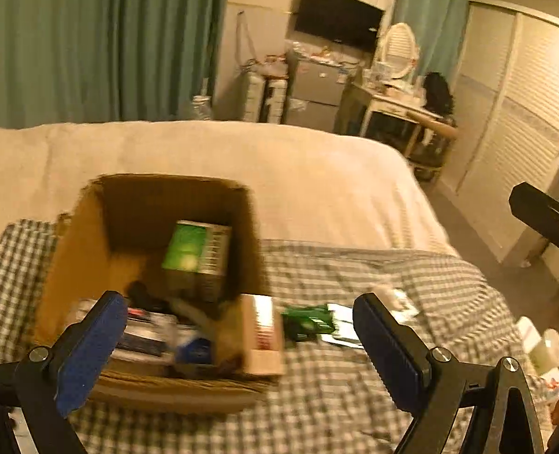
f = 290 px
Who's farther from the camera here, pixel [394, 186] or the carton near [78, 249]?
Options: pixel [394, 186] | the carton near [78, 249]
pixel [394, 186]
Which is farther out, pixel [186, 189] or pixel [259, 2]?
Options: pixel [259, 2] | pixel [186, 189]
pixel [259, 2]
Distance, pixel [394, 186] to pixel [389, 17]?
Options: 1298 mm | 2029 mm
2029 mm
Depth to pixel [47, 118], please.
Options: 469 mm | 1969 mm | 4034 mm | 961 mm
961 mm
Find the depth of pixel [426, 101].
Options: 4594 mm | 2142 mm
2142 mm
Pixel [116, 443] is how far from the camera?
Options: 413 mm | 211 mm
211 mm
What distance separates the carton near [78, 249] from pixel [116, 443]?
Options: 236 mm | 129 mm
236 mm
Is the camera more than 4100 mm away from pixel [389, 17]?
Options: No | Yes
No
